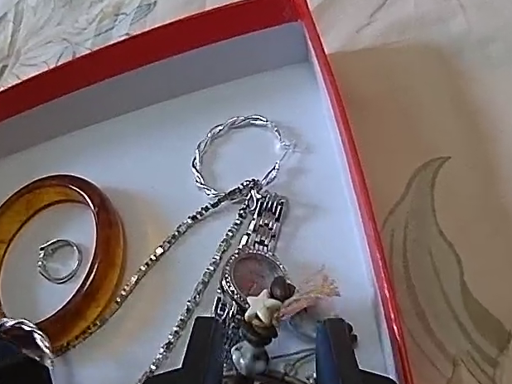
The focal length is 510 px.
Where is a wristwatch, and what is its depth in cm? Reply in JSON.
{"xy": [248, 271], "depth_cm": 17.1}
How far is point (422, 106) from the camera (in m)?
0.18
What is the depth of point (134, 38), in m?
0.20
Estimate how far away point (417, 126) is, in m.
0.18
